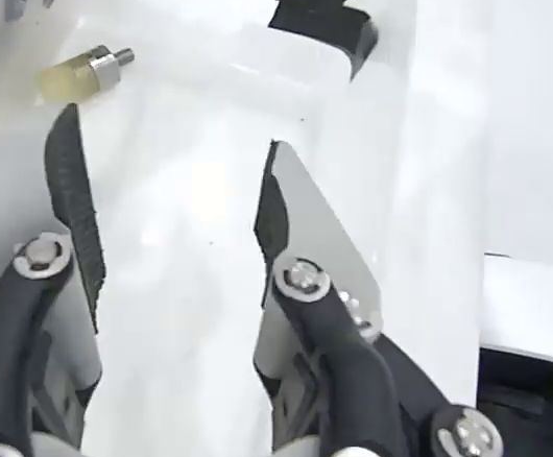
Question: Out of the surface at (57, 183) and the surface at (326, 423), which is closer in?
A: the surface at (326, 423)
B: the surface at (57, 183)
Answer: A

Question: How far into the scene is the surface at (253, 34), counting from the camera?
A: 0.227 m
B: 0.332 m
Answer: B

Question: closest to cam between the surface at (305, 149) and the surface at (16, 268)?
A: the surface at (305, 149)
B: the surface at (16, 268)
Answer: B

